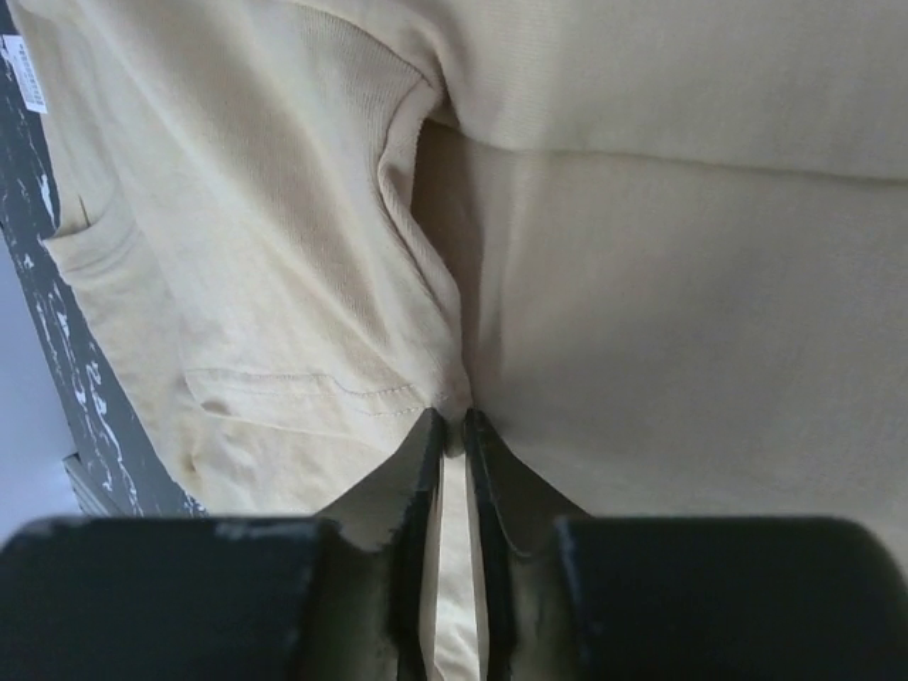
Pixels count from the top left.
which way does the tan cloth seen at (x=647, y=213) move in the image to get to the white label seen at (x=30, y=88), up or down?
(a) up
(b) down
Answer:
a
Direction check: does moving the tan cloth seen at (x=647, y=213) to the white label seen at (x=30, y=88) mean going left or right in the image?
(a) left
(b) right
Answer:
a
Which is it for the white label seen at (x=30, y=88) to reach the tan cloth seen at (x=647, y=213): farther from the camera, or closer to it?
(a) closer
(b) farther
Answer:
a
